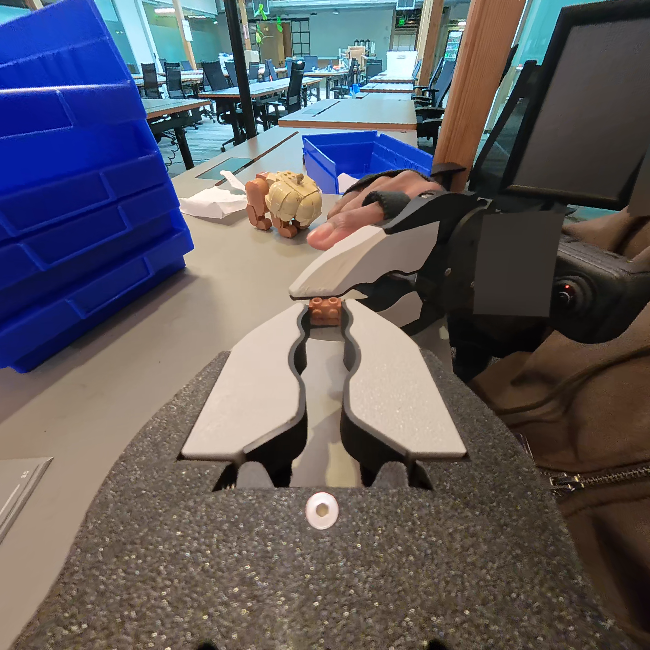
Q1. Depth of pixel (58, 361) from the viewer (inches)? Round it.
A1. 10 inches

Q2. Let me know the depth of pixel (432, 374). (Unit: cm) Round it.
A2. 8 centimeters

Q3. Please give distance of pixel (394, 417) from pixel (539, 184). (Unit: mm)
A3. 818 millimeters

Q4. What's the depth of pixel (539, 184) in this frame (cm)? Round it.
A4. 63 centimeters

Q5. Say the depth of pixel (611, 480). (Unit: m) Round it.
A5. 0.16 meters

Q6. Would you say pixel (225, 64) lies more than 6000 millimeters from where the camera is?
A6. No

